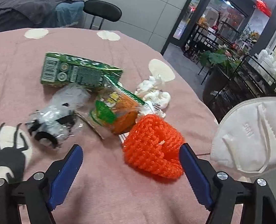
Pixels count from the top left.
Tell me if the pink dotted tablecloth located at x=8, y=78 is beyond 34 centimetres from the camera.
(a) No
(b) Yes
a

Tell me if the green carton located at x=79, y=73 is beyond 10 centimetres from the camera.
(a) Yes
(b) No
a

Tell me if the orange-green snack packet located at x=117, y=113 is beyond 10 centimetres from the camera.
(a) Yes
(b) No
a

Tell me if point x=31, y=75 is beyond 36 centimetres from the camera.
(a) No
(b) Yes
a

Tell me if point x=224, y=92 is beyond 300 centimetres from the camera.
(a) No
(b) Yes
a

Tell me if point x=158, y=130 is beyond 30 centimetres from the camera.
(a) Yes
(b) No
b

